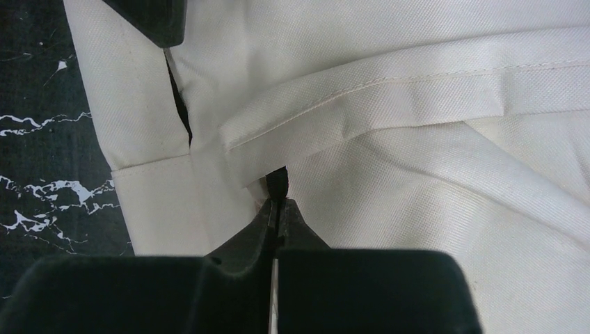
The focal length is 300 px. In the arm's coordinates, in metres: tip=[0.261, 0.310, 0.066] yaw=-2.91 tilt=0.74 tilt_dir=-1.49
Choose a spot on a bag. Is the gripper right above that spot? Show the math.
Bag: pixel (431, 209)
Spot straight below the gripper: (279, 205)
Error right in the picture ≈ 0.074 m
Error up in the picture ≈ -0.002 m
Picture right, in the arm's axes = (cos(yaw), sin(yaw)) = (cos(-2.91), sin(-2.91)) = (-0.973, -0.230)
Picture up, in the arm's axes = (-sin(yaw), cos(yaw)) = (0.230, -0.973)
Move = error right * picture right + error up * picture up = 0.074 * (-0.973, -0.230) + (-0.002) * (0.230, -0.973) = (-0.072, -0.015) m
Target = tip + move = (0.261, 0.310) + (-0.072, -0.015) = (0.189, 0.295) m
Length of the move = sqrt((-0.072)^2 + (-0.015)^2) = 0.074 m
Lined up (within 0.02 m)? 0.074 >= 0.02, so no
